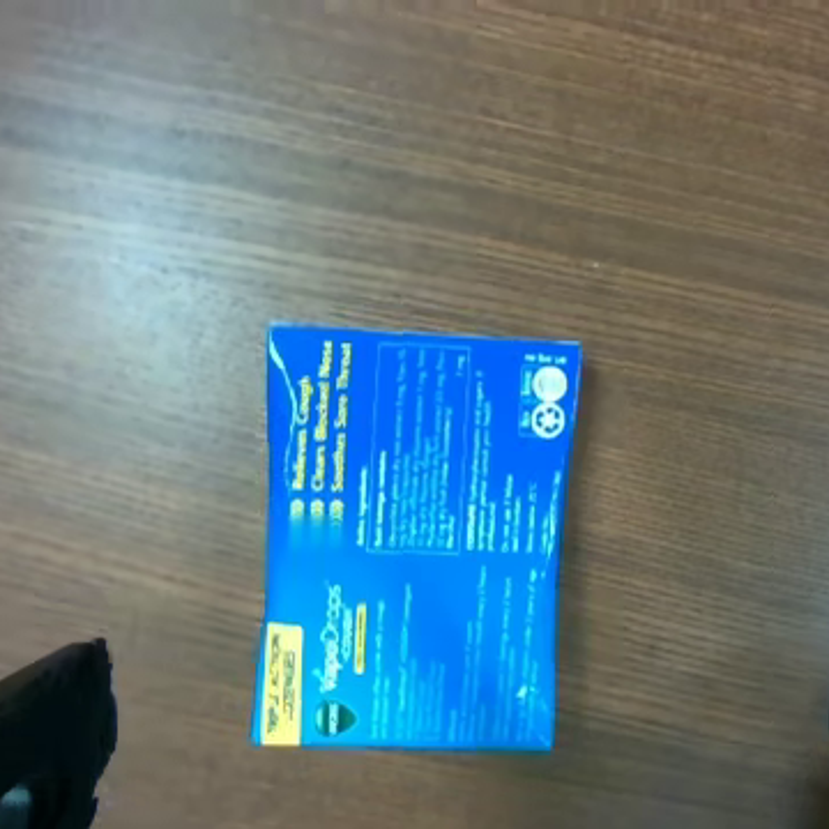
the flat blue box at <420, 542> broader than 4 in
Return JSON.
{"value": false}
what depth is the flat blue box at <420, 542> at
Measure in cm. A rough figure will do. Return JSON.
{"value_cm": 19}
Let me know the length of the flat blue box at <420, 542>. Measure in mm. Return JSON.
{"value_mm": 109}
